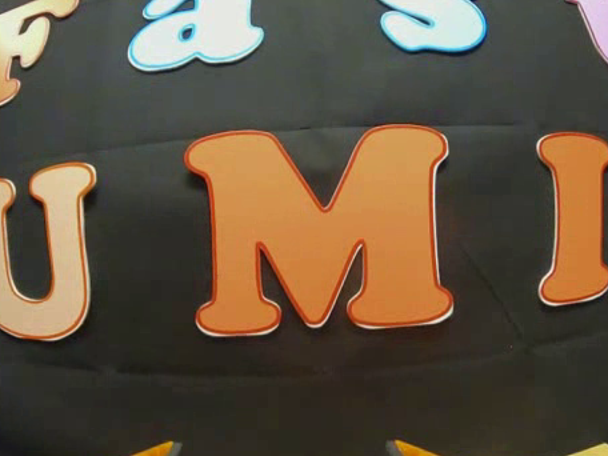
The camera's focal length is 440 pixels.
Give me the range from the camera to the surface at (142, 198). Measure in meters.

0.590 meters

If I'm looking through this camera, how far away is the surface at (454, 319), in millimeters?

588 millimeters

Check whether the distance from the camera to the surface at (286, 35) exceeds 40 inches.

no

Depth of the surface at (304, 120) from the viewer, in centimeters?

59.8 centimeters

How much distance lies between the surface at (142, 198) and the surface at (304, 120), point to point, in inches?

10.6 inches

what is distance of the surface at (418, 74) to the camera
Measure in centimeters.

60.2 centimeters

